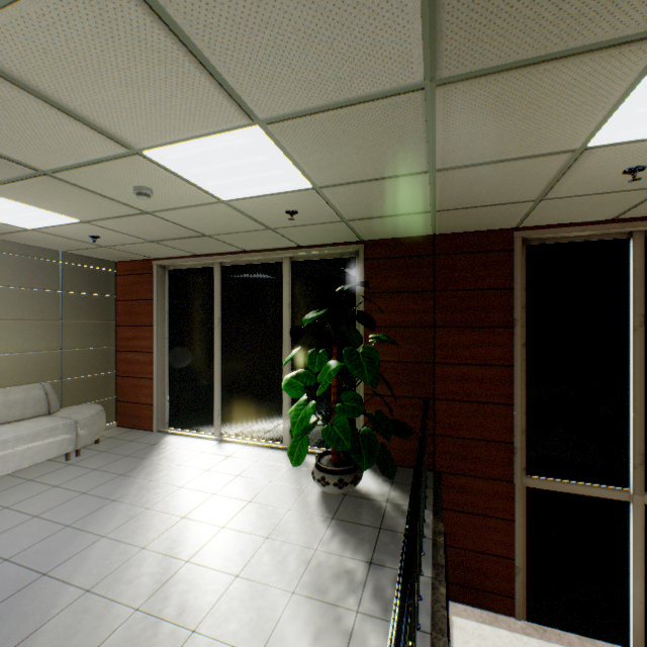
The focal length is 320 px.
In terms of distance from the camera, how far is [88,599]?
7.90 feet

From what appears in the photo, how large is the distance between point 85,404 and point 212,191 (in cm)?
489

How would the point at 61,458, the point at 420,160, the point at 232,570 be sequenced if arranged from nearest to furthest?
1. the point at 420,160
2. the point at 232,570
3. the point at 61,458

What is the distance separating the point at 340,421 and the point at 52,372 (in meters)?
5.08

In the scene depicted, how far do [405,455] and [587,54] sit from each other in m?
4.43

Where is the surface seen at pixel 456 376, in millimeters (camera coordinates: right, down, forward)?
(1812, 724, 4410)

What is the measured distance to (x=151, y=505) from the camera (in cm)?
365

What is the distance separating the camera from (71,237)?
15.1 ft

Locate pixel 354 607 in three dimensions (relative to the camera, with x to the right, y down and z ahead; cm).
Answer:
(22, 206, 235)

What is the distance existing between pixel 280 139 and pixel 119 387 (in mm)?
6231

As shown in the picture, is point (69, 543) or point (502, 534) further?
point (502, 534)

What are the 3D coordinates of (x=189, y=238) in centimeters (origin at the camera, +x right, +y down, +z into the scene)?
(-194, -124, 468)

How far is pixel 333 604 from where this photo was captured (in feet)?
7.79

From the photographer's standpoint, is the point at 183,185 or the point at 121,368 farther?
the point at 121,368

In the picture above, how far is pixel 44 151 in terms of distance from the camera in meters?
2.31

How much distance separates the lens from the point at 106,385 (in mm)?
6277

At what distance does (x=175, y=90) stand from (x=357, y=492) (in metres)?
4.15

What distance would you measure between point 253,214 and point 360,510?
3.51 metres

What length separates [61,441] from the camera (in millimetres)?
4715

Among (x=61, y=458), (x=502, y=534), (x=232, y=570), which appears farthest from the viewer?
(x=61, y=458)

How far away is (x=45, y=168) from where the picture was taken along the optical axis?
8.43 feet

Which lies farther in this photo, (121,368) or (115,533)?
(121,368)

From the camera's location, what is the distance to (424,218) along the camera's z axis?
12.5 feet
